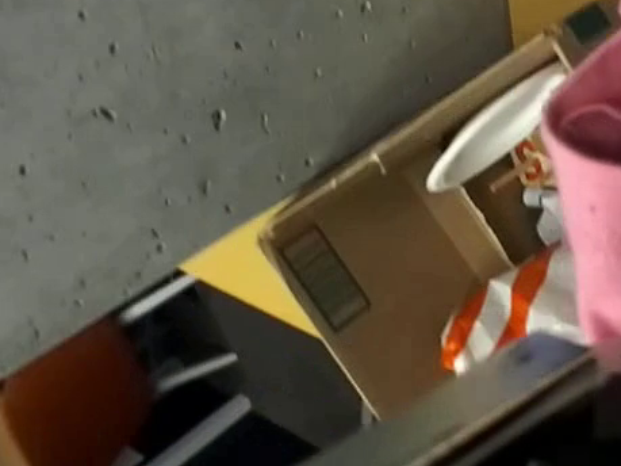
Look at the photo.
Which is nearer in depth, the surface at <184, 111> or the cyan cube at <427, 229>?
not in this picture
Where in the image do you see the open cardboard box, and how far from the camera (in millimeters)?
<372, 301>, 834 mm
